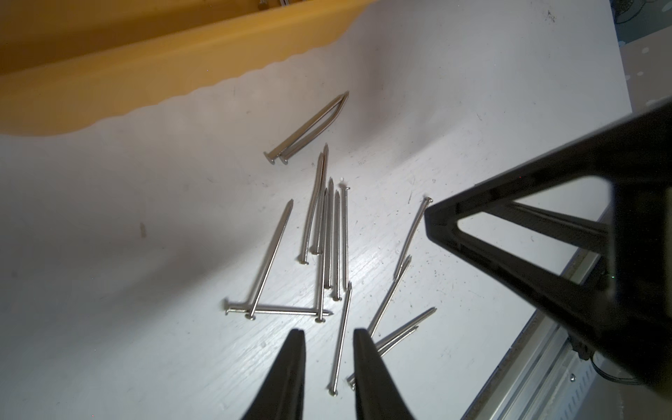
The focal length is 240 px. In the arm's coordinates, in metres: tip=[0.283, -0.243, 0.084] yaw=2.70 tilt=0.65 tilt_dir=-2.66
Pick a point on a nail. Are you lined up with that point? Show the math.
Nail: pixel (271, 252)
Going straight down, the gripper lands at: (287, 288)
Gap right in the picture ≈ -0.011 m
Gap up in the picture ≈ 0.023 m
Picture right, in the arm's axes = (cos(yaw), sin(yaw)) = (cos(2.70), sin(2.70)) = (-0.904, 0.427)
Picture up, in the arm's axes = (-sin(yaw), cos(yaw)) = (-0.427, -0.904)
Move = gap right · picture right + gap up · picture up = -0.011 · (-0.904, 0.427) + 0.023 · (-0.427, -0.904) = (0.000, -0.025) m
Target = tip + move = (0.283, -0.243) + (0.000, -0.025) = (0.283, -0.268) m
Length of the move = √(0.000² + (-0.025)²) = 0.025 m
Lined up (within 0.02 m)? 0.025 ≥ 0.02, so no
